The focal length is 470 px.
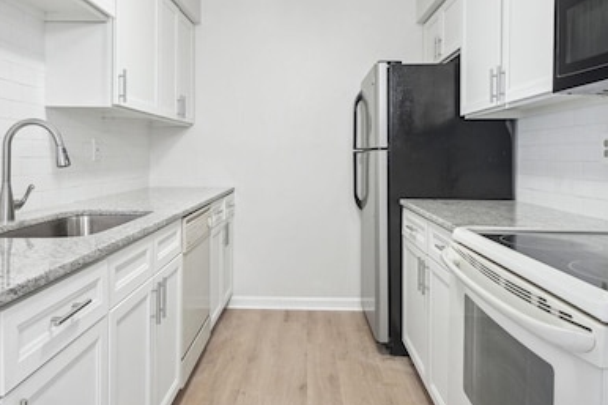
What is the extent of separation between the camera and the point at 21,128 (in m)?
1.79

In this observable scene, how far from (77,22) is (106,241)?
1.30 meters

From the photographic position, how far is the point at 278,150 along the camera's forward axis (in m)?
3.71

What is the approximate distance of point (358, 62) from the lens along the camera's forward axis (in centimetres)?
367

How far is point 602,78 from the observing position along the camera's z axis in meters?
1.28

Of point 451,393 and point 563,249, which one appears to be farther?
point 451,393

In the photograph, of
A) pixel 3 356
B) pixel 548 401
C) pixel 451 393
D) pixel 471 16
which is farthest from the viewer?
pixel 471 16

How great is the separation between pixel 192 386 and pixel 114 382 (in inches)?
41.7

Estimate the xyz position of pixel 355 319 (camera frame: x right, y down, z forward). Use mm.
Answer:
(371, 854, 3551)

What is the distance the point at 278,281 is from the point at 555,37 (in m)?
2.71

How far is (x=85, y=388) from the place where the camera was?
1241 millimetres

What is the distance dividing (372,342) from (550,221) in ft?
5.00

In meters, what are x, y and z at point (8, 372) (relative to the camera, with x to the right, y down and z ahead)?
(-0.56, 0.32, 0.88)

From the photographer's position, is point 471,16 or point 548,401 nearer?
point 548,401

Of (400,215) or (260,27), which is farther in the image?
(260,27)

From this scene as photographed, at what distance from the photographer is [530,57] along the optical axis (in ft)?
6.19

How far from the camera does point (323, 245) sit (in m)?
3.74

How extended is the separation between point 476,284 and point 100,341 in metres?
1.08

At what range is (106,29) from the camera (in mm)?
2115

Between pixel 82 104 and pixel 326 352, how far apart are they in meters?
1.95

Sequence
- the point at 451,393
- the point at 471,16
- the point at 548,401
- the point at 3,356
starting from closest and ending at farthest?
the point at 3,356 → the point at 548,401 → the point at 451,393 → the point at 471,16

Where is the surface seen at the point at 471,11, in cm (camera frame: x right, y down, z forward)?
(88, -101, 251)

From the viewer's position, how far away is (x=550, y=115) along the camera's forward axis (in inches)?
92.2
